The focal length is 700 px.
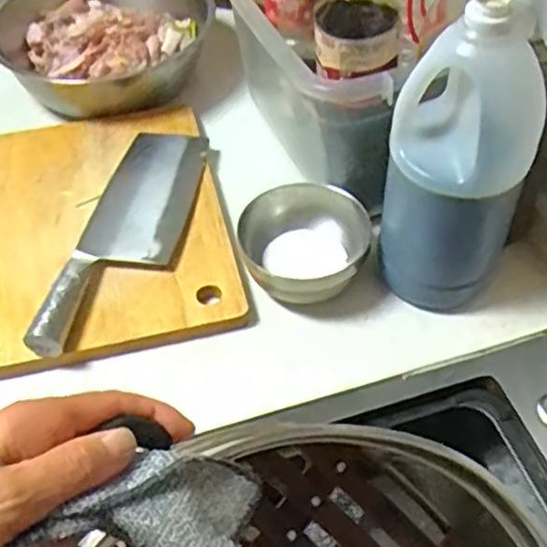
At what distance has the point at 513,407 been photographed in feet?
2.016

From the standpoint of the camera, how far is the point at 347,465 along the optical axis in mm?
455

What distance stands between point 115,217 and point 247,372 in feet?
0.728

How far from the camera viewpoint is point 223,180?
89.9 cm

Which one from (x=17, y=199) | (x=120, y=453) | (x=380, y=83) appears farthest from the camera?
(x=17, y=199)

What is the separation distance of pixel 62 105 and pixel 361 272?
0.426 m

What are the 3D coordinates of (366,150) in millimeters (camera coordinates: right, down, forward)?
(88, -116, 665)

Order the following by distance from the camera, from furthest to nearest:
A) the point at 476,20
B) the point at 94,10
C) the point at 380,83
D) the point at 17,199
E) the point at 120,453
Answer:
the point at 94,10
the point at 17,199
the point at 380,83
the point at 476,20
the point at 120,453

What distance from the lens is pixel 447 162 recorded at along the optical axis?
567 millimetres

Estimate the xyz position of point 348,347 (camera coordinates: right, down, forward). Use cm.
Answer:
(7.2, 7.2, 67.2)

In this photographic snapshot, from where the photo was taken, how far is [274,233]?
711 mm

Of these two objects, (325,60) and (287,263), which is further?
(287,263)

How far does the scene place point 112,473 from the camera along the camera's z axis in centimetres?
31.7

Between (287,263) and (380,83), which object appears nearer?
(380,83)

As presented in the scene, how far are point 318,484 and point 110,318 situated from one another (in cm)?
28.6

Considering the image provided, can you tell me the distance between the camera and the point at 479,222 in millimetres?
587

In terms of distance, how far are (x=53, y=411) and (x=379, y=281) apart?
431 mm

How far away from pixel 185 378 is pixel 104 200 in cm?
21.2

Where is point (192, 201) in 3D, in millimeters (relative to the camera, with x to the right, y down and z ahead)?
(-85, -76, 746)

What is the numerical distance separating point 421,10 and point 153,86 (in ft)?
1.064

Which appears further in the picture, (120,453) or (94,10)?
(94,10)

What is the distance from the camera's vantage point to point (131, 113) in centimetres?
85.3

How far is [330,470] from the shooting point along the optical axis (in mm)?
454
